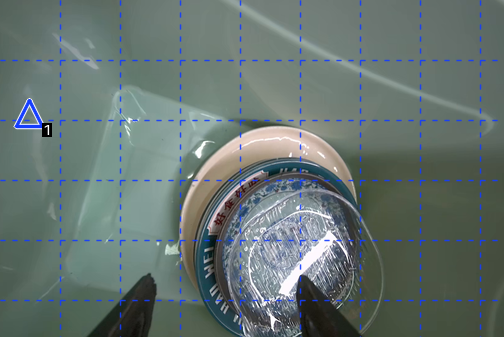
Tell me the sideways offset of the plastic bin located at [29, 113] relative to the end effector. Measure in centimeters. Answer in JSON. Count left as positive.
{"left_cm": 11.8}

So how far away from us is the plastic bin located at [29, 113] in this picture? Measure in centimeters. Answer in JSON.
{"answer_cm": 12.4}

